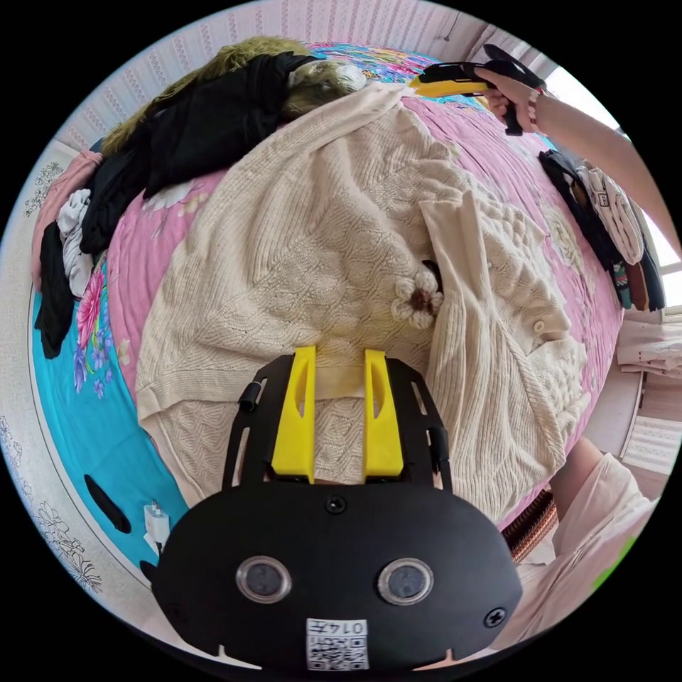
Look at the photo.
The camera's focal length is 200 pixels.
Input: Could you tell me how far apart the point at <499, 299> and the point at <275, 457> really are?
[A] 0.258 m
[B] 0.177 m
Output: [A]
Input: I want to know how far the point at <305, 274> is from the camera.
[A] 0.080 m
[B] 0.168 m
Output: [B]
Input: Measure the point at <182, 474> to the point at <406, 321>, straight line.
[A] 0.139 m
[B] 0.065 m
[C] 0.298 m
Output: [C]
Input: hey which is further back, the point at <437, 255> or the point at <275, 457>
[A] the point at <275, 457>
[B] the point at <437, 255>
Output: [B]
Input: ok so the point at <499, 299> and the point at <457, 376>, which one is further away from the camera in this shot
[A] the point at <499, 299>
[B] the point at <457, 376>
Output: [A]
Input: how far away is the point at <406, 321> from the camera in this shot
[A] 0.298 m
[B] 0.164 m
Output: [B]
Input: Please report the distance between the lens and the point at <182, 474>.
[A] 0.600 m
[B] 0.082 m
[C] 0.160 m
[D] 0.309 m
Output: [C]
Input: how far away is the point at <437, 255> from the point at <457, 376>
[A] 0.111 m
[B] 0.078 m
[C] 0.055 m
Output: [A]
